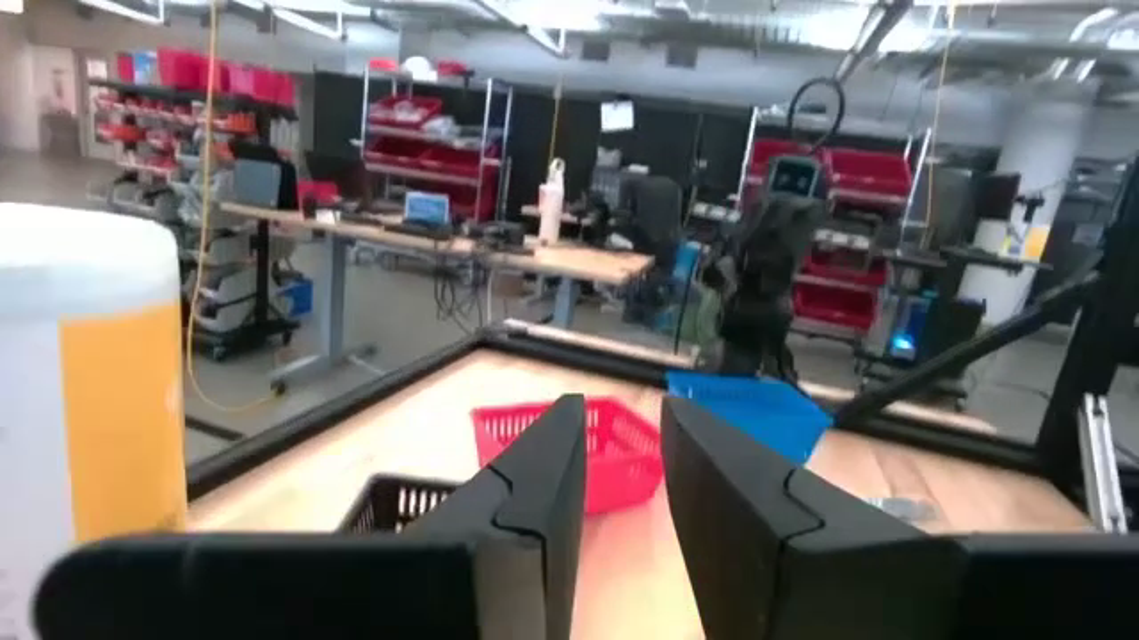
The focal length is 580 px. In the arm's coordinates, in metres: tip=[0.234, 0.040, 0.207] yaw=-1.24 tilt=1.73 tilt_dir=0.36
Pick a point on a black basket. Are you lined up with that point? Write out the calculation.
Black basket: at (397, 498)
Spot straight below the gripper: below the image
Offset right in the image ≈ -0.105 m
Offset up in the image ≈ 0.252 m
Image right, in the arm's axes = (cos(yaw), sin(yaw)) = (cos(-1.24), sin(-1.24)) = (0.325, -0.946)
Image up, in the arm's axes = (-sin(yaw), cos(yaw)) = (0.946, 0.325)
Move = offset right × image right + offset up × image up = -0.105 × (0.325, -0.946) + 0.252 × (0.946, 0.325) = (0.204, 0.181) m
New position = tip + move = (0.234, 0.040) + (0.204, 0.181) = (0.438, 0.221) m
Length of the move = √(0.204² + 0.181²) = 0.273 m
Lined up (within 0.02 m)? 0.273 ≥ 0.02, so no
